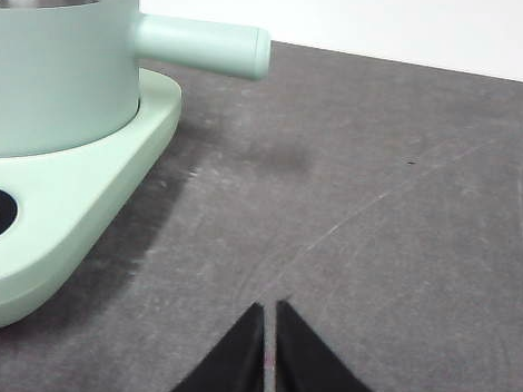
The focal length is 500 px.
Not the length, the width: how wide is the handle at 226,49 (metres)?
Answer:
0.028 metres
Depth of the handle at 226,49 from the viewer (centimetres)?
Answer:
30.0 centimetres
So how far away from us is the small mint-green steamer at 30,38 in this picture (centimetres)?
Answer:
24.9 centimetres
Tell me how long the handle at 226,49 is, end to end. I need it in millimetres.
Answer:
81 millimetres
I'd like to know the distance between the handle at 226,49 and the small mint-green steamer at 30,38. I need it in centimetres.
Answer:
10.6 centimetres
